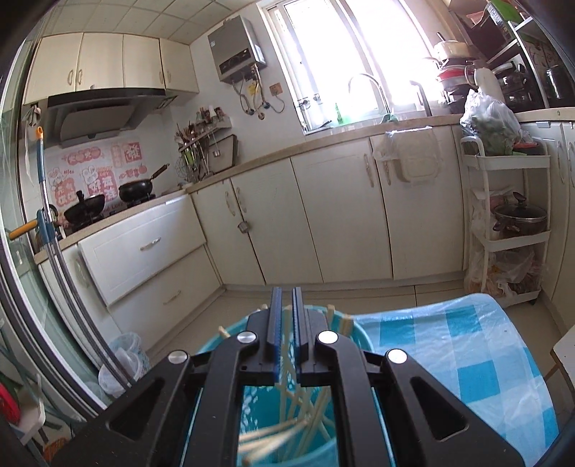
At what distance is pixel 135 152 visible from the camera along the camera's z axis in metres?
1.417

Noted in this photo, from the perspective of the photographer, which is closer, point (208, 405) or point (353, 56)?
point (208, 405)

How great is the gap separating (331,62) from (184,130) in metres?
1.332

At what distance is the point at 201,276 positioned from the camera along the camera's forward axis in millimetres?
1342

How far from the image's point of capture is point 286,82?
50.64 inches

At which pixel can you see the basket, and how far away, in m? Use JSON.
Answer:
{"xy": [258, 413], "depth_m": 0.166}

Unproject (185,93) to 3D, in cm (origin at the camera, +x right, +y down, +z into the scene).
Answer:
(-87.7, -126.7, 144.9)

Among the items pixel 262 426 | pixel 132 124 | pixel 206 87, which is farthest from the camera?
pixel 206 87

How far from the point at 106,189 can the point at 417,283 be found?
208.5cm

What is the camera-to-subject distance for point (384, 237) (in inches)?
36.25

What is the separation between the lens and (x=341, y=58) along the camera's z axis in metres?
1.127

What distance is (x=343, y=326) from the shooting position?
0.141 m

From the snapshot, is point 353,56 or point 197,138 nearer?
point 353,56

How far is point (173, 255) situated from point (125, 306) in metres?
0.407

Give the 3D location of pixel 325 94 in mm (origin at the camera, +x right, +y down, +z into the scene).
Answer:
(269, -1023, 1284)

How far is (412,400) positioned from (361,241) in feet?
3.221

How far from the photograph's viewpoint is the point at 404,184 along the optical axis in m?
0.791

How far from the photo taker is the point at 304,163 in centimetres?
94.6
